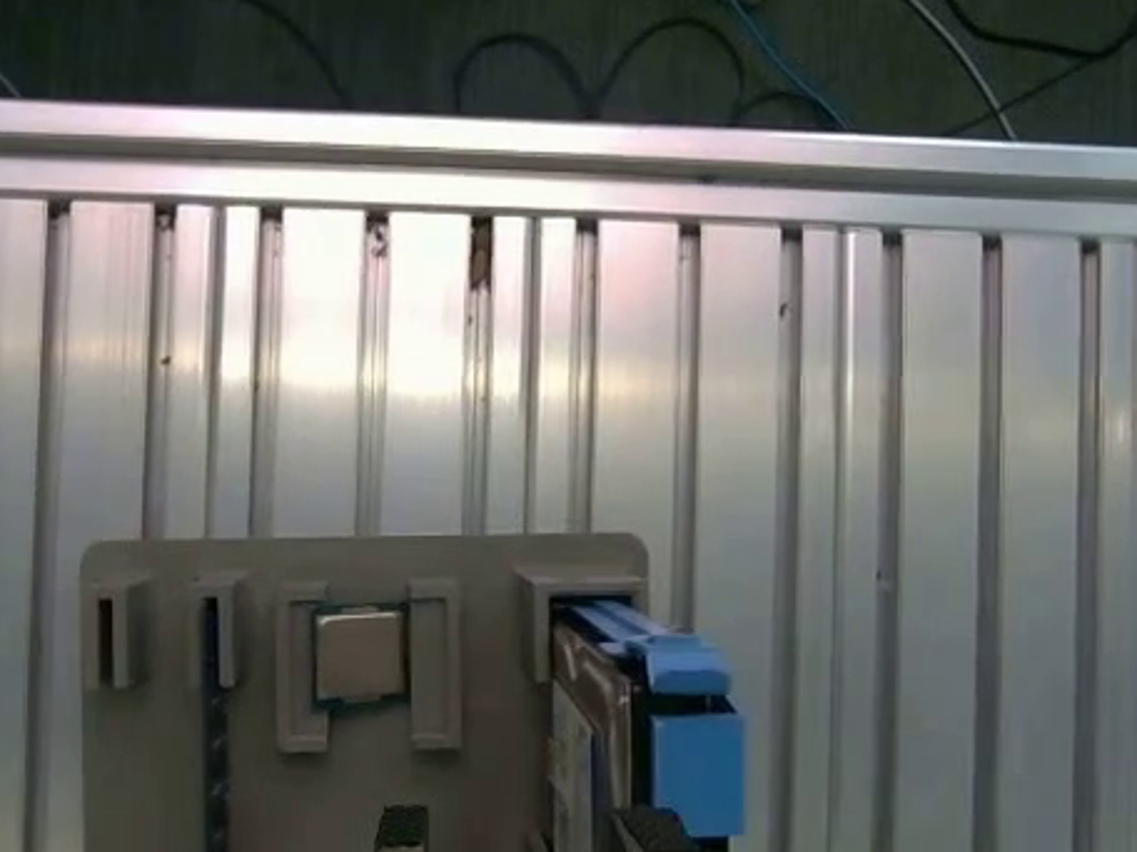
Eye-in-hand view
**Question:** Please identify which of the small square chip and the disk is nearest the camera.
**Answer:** the disk

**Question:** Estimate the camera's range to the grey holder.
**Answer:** 35.8 centimeters

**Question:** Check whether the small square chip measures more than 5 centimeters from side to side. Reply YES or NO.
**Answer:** NO

